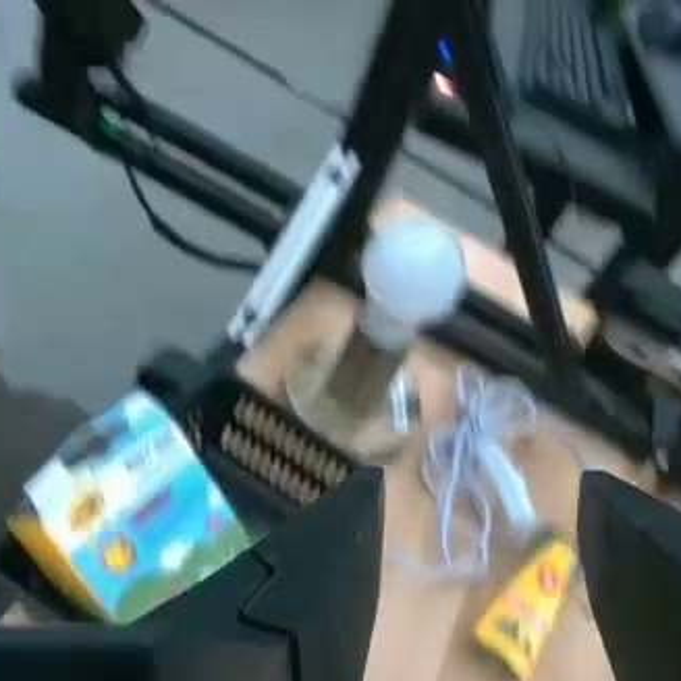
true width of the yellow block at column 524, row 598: 4.0 centimetres.
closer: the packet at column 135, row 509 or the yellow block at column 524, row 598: The packet.
